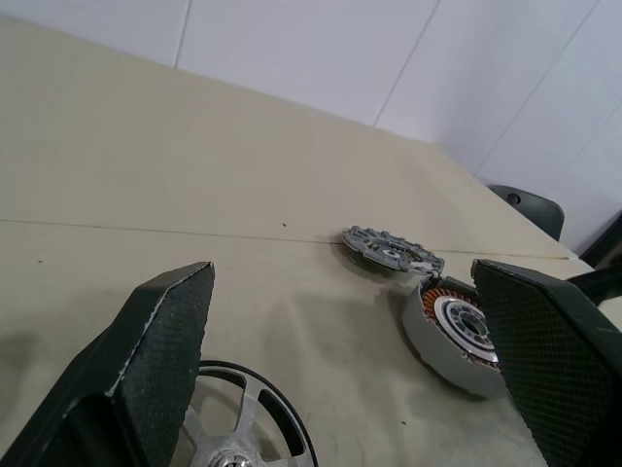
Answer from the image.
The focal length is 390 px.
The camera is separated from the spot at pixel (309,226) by 13 inches.
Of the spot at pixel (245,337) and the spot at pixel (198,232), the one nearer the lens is the spot at pixel (245,337).
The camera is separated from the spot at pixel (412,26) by 27 inches.
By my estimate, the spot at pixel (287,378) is 8 inches from the camera.
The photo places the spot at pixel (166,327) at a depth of 3 inches.
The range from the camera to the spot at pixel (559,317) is 3 inches.
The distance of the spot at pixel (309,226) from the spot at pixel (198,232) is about 4 inches.
